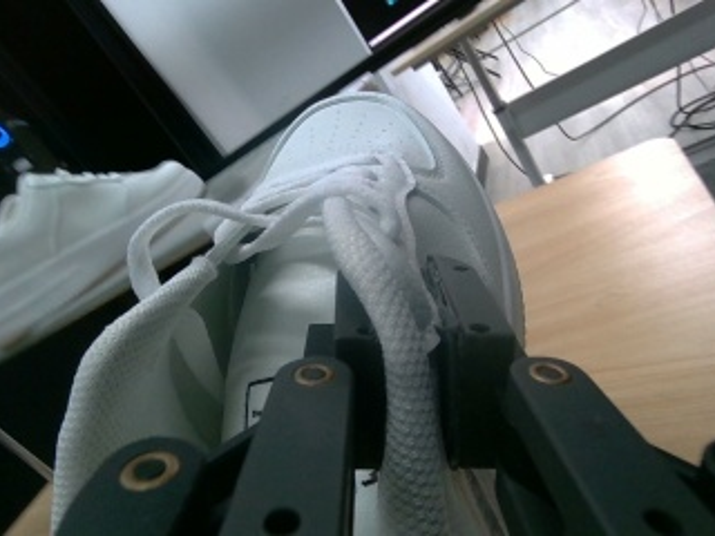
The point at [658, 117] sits 1.81 m from the camera.
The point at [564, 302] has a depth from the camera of 0.34 m.
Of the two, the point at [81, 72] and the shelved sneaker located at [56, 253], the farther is the point at [81, 72].
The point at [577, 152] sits 1.97 m from the camera.
